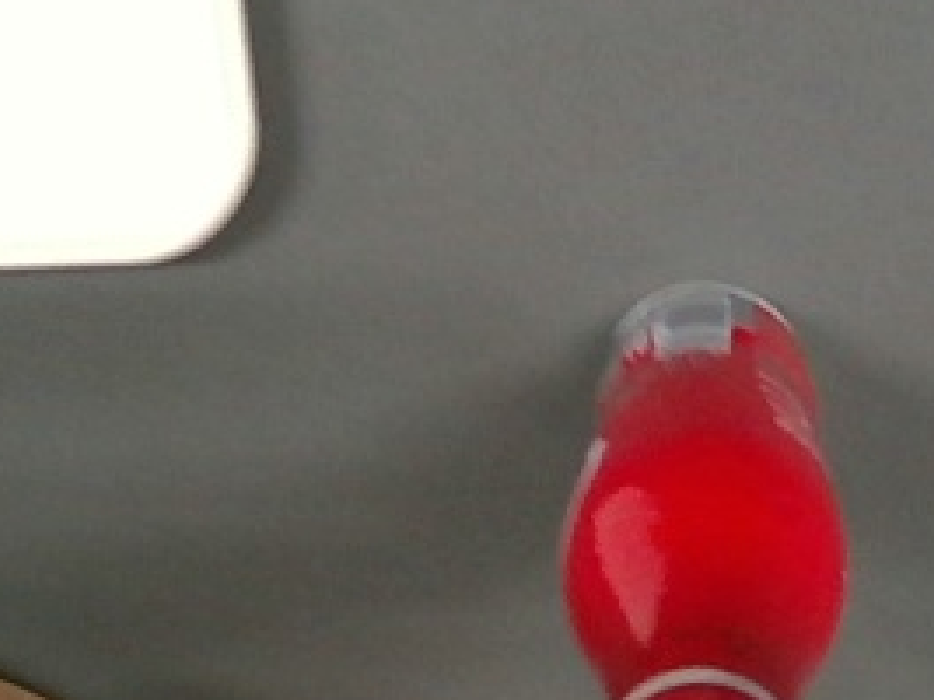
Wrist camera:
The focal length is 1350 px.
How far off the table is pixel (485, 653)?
0 mm
